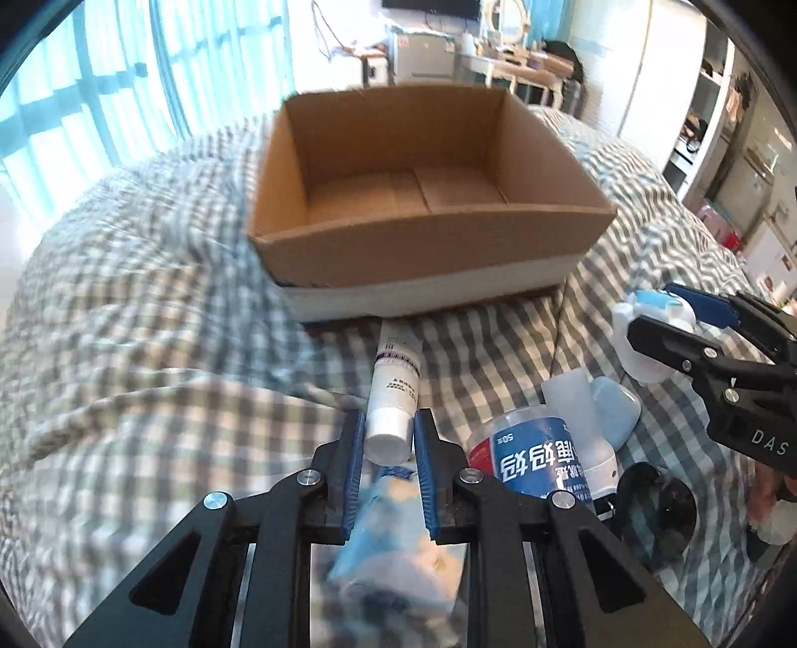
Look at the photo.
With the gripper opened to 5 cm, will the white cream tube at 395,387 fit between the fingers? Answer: Yes
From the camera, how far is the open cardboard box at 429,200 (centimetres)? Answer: Approx. 26.9 cm
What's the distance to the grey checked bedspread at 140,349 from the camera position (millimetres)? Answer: Approx. 147 mm
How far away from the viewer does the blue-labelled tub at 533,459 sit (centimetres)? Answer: Approx. 12.3 cm
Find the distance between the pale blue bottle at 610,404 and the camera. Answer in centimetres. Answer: Approx. 16.1 cm
